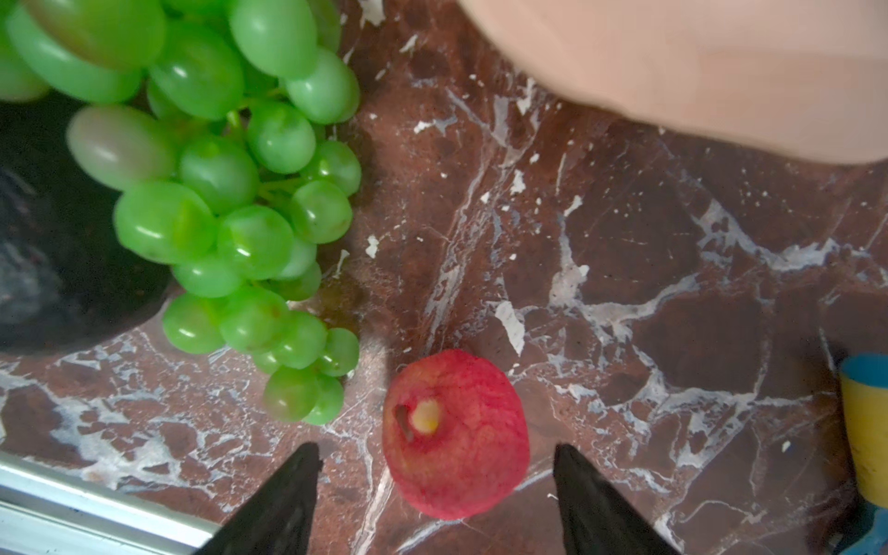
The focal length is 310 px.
**Which arrow key, left or right, moves a cursor on this image from the dark blackish-green avocado at (78, 290) toward the small round red apple at (454, 424)?**
Right.

**To tow the dark blackish-green avocado at (78, 290) toward the nearer side edge of the picture, do you pull it left?**
Yes.

